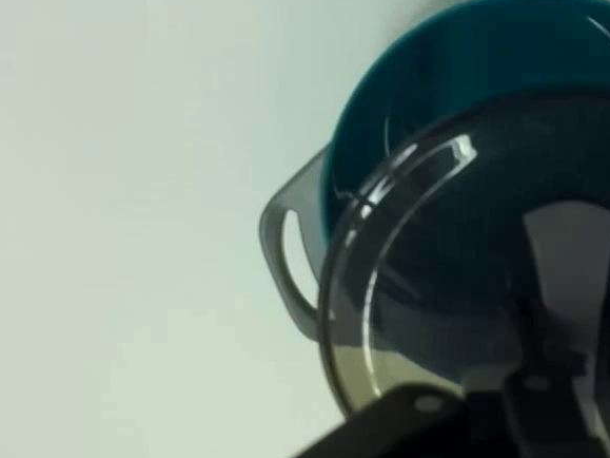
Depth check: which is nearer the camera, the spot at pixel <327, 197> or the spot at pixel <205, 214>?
spot at pixel <327, 197>
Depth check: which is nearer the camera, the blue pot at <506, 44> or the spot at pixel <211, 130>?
blue pot at <506, 44>
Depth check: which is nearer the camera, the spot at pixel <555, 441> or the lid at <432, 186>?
spot at pixel <555, 441>
